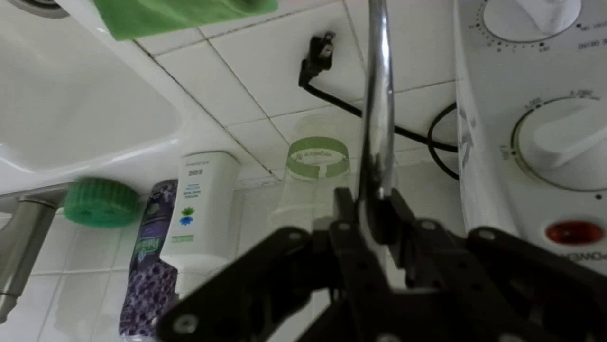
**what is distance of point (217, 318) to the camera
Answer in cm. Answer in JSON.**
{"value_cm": 8.4}

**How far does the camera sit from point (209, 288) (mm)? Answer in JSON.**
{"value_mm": 94}

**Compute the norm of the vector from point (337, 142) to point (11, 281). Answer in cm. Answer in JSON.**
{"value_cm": 53.1}

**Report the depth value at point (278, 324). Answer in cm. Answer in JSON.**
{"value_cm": 10.9}

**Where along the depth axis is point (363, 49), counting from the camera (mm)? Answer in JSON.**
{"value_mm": 281}

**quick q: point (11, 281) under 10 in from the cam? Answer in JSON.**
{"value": false}

